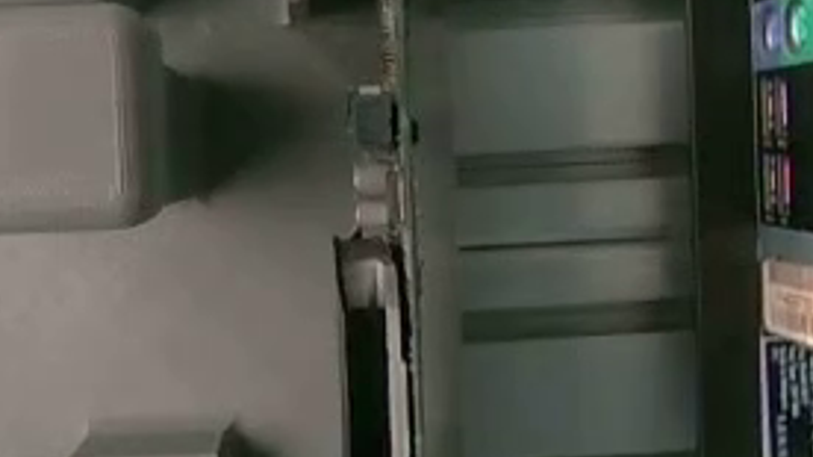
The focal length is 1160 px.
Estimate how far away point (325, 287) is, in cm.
29.2
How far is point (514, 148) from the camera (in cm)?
29.7
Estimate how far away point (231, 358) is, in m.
0.292
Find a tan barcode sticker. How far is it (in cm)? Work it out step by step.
Location: (799, 296)
Opposite edges: (798, 266), (798, 340)
Apparent size = 340 - 266 = 74 px
Actual size ≈ 1.7 cm
Depth = focal length · actual size / apparent size = 1160 · 1.7 / 74 = 26.6 cm
